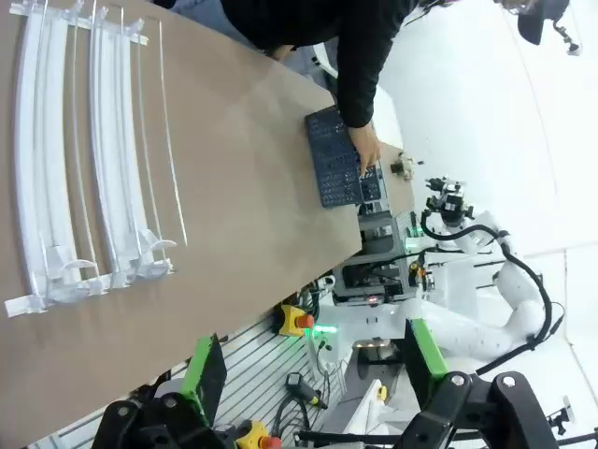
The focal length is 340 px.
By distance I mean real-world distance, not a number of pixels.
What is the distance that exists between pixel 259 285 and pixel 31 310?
1.426 ft

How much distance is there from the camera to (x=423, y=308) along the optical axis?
0.904 meters

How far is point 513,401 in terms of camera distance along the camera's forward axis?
0.267 ft

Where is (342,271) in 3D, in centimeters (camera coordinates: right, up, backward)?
(36.1, -29.2, -328.4)

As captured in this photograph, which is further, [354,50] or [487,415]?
[354,50]

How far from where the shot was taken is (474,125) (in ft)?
11.896

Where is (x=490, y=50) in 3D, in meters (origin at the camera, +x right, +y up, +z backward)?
(2.291, 2.369, -3.289)

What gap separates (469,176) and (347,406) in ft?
11.157

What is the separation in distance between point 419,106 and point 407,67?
545mm

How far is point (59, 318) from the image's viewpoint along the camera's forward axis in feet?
0.988

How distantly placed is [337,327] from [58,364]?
85.3 cm

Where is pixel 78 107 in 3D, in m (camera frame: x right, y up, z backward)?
(-0.290, 0.172, -0.339)

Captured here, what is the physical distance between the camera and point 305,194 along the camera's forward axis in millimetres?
879

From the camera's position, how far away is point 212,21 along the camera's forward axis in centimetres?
66.9

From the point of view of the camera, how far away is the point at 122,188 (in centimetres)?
39.7

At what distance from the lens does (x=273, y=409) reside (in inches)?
33.37

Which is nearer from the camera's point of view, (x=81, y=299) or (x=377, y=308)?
(x=81, y=299)

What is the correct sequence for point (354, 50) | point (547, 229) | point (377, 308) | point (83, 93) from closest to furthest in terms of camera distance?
1. point (83, 93)
2. point (354, 50)
3. point (377, 308)
4. point (547, 229)

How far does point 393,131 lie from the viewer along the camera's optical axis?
3427 mm

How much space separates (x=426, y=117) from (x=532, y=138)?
4.511 feet

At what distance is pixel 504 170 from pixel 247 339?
3.905 m

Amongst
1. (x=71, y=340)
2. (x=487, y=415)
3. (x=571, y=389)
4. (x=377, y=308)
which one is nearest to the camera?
(x=487, y=415)

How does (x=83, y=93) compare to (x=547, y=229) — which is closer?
(x=83, y=93)
